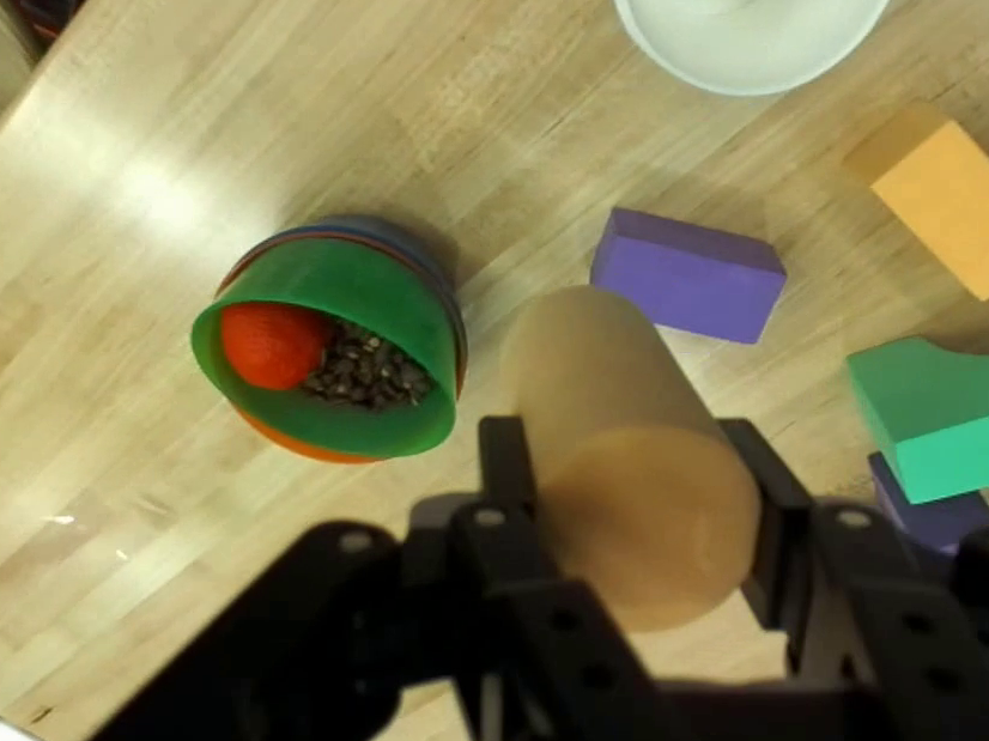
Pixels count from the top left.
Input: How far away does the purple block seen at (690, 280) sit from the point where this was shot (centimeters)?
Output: 38
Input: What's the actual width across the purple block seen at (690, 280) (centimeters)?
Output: 5
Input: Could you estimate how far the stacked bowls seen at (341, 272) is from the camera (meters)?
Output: 0.34
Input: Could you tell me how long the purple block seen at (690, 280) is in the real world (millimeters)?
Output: 81
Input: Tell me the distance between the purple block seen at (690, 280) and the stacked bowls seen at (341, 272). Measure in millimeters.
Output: 150
